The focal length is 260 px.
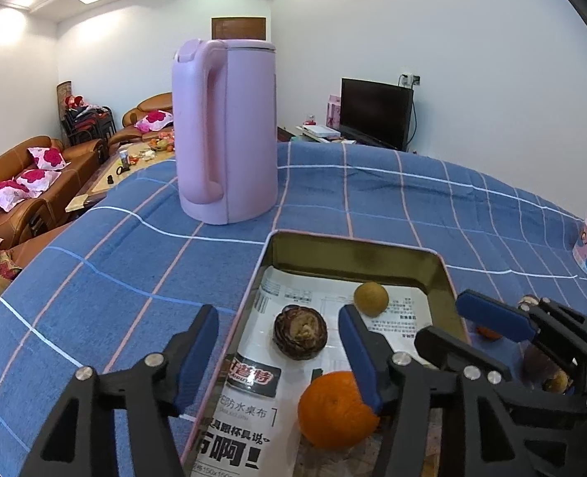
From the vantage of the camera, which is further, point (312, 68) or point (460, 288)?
point (312, 68)

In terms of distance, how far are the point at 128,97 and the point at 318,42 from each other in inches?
112.51

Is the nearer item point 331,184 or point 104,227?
point 104,227

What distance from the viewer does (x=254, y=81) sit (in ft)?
0.734

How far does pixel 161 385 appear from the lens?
0.061m

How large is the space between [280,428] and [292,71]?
3666 mm

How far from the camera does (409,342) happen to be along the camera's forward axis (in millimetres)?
173

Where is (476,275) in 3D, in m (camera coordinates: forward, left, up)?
(0.239, -0.216, -0.041)

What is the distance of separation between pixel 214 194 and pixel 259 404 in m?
0.196

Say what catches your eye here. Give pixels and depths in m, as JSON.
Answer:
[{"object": "blue checked tabletop", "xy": [409, 194], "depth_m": 0.356}, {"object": "pink kettle", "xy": [229, 136], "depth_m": 0.241}]

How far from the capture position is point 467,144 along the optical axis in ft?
3.716

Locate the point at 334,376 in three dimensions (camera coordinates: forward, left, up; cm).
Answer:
(12.2, -2.3, -7.5)

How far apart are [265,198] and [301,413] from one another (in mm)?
256

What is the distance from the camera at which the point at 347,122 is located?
1934mm

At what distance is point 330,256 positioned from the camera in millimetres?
218

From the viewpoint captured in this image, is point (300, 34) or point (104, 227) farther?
point (300, 34)

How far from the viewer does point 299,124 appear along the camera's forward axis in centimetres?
311.7

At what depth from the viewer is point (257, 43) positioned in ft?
0.668
